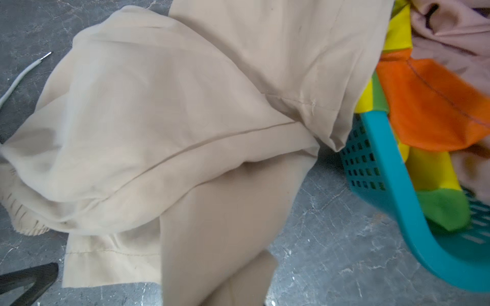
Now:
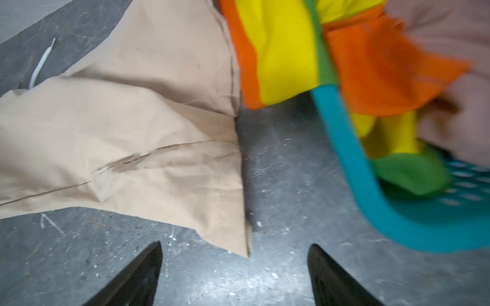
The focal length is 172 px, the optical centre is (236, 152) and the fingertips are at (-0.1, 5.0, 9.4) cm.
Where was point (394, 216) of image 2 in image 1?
[443, 252]
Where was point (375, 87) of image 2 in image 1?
[421, 121]
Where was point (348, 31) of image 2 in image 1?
[392, 65]
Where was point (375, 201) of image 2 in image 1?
[422, 236]
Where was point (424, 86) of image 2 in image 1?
[476, 128]
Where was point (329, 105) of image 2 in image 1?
[380, 132]
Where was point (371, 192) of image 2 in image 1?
[419, 226]
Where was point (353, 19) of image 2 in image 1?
[387, 56]
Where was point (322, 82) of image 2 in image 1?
[375, 107]
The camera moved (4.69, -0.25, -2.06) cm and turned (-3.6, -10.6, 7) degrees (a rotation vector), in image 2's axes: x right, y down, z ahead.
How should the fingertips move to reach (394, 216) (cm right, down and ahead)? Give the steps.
In image 1: (443, 252)
Lens distortion: small
With the camera's turn undone = (443, 252) rotated by (3.6, 10.6, -7) degrees = (549, 232)
Shift in x = 549 - 394 = 155 px
Pixels from centre = 549 - 236 = 313 px
Depth = (focal length * move right - pixels from centre * move ahead) / shift = (172 * 4.69 - 313 * (-2.06)) / 155 = (806.68 - (-644.78)) / 155 = 1451.46 / 155 = 9.4 cm
Right of the camera ≈ 8.6 cm
Down from the camera ≈ 3.3 cm
Offset = (right, down, depth) - fingertips = (8.6, 3.3, 9.4) - (-0.1, 5.0, 9.4) = (8.7, -1.7, 0.0) cm
Between the fingers? no
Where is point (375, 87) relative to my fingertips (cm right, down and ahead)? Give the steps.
In image 1: (421, 121)
Lens distortion: small
With the camera's turn undone = (421, 121) rotated by (3.6, 10.6, -7) degrees = (505, 68)
Shift in x = 505 - 375 = 130 px
Pixels from centre = 505 - 236 = 269 px
Depth = (focal length * move right - pixels from centre * move ahead) / shift = (172 * 4.69 - 269 * (-2.06)) / 130 = (806.68 - (-554.14)) / 130 = 1360.82 / 130 = 10.5 cm
Right of the camera ≈ 8.5 cm
Down from the camera ≈ -3.7 cm
Offset = (right, down, depth) - fingertips = (8.5, -3.7, 10.5) - (-0.1, 5.0, 9.4) = (8.6, -8.7, 1.1) cm
Between the fingers? no
